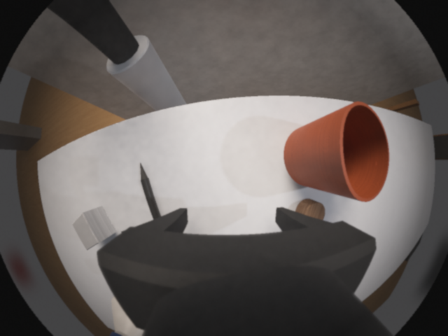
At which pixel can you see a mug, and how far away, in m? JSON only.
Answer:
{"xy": [325, 156], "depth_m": 0.099}

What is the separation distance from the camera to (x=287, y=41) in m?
0.309

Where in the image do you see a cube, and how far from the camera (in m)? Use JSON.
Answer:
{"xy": [93, 227], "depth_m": 0.143}

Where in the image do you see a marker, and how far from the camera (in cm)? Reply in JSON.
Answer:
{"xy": [149, 194], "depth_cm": 17.3}

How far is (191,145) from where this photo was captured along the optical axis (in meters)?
0.184

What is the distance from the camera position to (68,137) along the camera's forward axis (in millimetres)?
843

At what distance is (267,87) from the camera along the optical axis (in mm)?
637

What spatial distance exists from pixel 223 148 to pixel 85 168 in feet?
0.805

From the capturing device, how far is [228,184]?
18.6cm

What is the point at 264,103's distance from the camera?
0.184 metres

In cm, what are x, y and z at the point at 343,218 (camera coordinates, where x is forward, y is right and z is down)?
(19.0, 20.8, 8.8)

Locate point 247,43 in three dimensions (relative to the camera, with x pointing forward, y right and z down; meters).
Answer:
(0.331, 0.070, -0.370)

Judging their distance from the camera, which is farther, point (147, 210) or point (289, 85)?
point (289, 85)

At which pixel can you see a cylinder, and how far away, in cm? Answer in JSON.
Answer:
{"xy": [312, 209], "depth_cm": 16.2}

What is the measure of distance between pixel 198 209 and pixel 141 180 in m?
0.083

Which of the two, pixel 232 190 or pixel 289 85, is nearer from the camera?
pixel 232 190

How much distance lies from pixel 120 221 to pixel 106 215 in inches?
1.13

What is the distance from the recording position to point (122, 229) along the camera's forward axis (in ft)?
0.607

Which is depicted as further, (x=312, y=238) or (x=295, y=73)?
(x=295, y=73)

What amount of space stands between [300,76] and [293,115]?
0.533 meters

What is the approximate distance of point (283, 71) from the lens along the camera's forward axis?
49.2 cm
